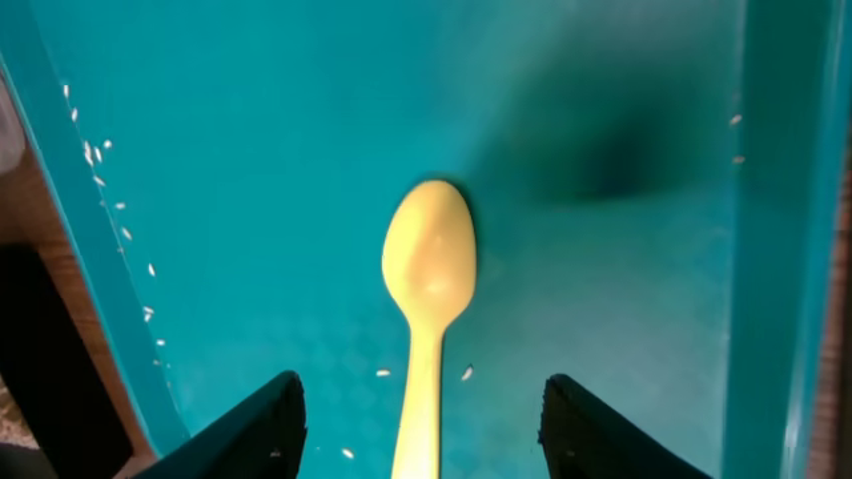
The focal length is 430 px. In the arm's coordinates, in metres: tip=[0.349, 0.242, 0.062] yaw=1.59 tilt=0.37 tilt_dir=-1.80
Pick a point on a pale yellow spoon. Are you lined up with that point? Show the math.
Pale yellow spoon: pixel (430, 245)
Where the gripper would land: (489, 279)
Error right in the picture ~ -0.019 m
Error up in the picture ~ 0.014 m
Picture right, in the arm's axes = (cos(yaw), sin(yaw)) = (cos(1.59), sin(1.59)) = (-0.019, 1.000)
Picture up, in the arm's axes = (-sin(yaw), cos(yaw)) = (-1.000, -0.019)
Move = error right * picture right + error up * picture up = -0.019 * (-0.019, 1.000) + 0.014 * (-1.000, -0.019) = (-0.014, -0.019) m
Goal = tip + move = (0.349, 0.242) + (-0.014, -0.019) = (0.335, 0.223) m
Length of the move = sqrt((-0.014)**2 + (-0.019)**2) = 0.024 m
Lined up (within 0.02 m)? 0.024 >= 0.02, so no
